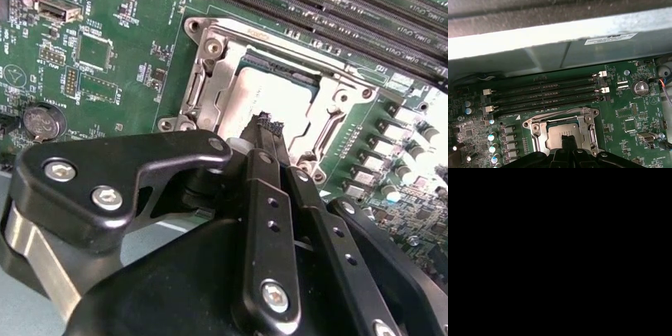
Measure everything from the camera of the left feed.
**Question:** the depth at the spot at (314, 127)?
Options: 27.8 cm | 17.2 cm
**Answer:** 17.2 cm

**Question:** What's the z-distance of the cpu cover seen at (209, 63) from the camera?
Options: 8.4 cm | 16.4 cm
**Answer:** 16.4 cm

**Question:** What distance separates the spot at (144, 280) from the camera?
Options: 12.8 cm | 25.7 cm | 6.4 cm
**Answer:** 6.4 cm

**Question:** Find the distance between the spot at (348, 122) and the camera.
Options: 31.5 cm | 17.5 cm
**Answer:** 17.5 cm

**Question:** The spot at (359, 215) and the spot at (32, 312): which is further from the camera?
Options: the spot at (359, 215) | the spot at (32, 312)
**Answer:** the spot at (32, 312)

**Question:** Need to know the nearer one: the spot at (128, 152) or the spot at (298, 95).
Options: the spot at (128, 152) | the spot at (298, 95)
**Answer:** the spot at (128, 152)

